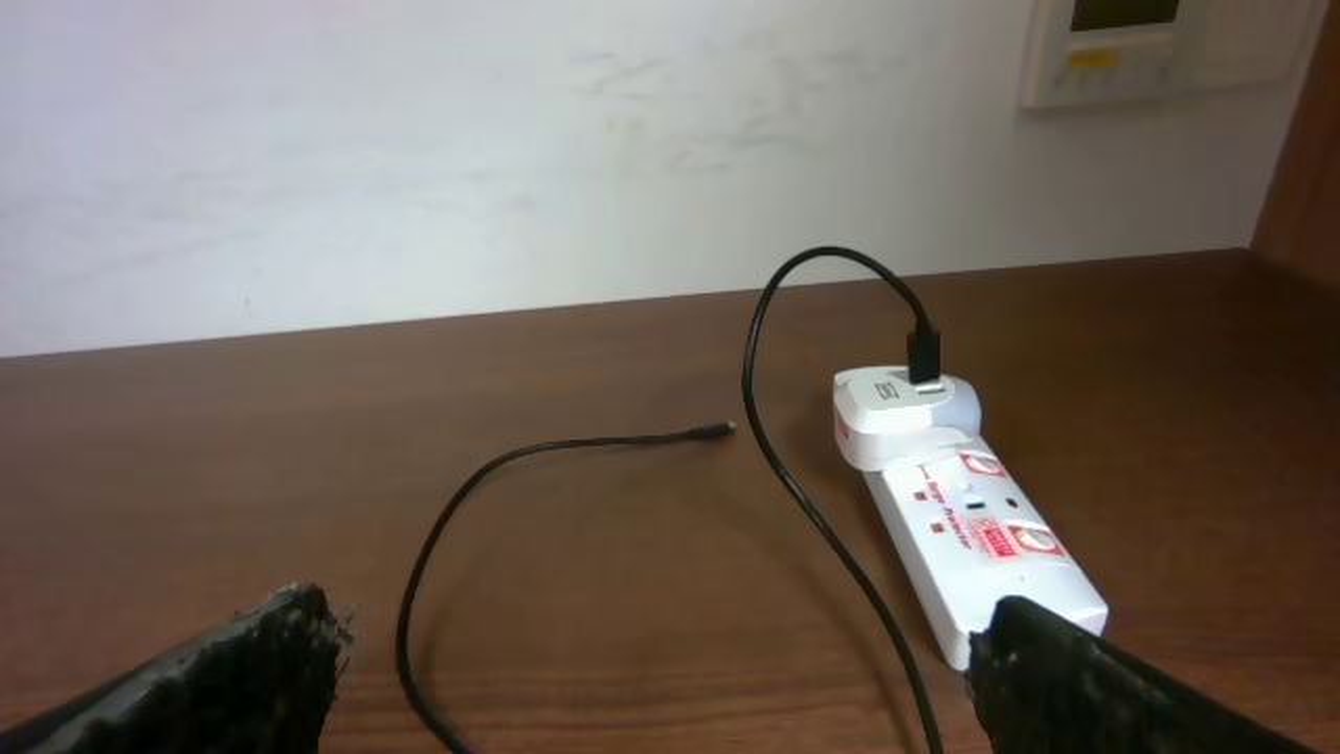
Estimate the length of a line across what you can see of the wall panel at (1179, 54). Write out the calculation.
Actual size ~ 22.9 cm
Opposite edges: (1024, 54), (1297, 54)
Size in pixels = 1297 - 1024 = 273 px
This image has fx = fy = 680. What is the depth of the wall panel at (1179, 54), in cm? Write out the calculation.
Distance from the camera = focal length * actual size / size in pixels = 680 * 22.9 / 273 = 57.0 cm
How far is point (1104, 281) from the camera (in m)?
0.593
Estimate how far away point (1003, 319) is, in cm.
54.3
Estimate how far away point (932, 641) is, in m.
0.290
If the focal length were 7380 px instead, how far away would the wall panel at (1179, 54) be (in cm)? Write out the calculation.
Distance from the camera = focal length * actual size / size in pixels = 7380 * 22.9 / 273 = 619.1 cm
